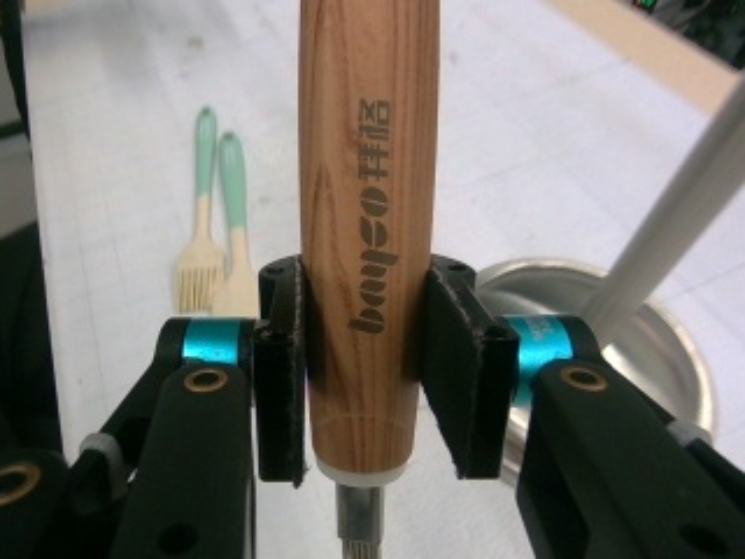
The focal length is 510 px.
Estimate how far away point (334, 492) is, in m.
0.255
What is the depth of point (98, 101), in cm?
46.5
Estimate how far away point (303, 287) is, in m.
0.095
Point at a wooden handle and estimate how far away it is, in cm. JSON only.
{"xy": [369, 40], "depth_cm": 8.1}
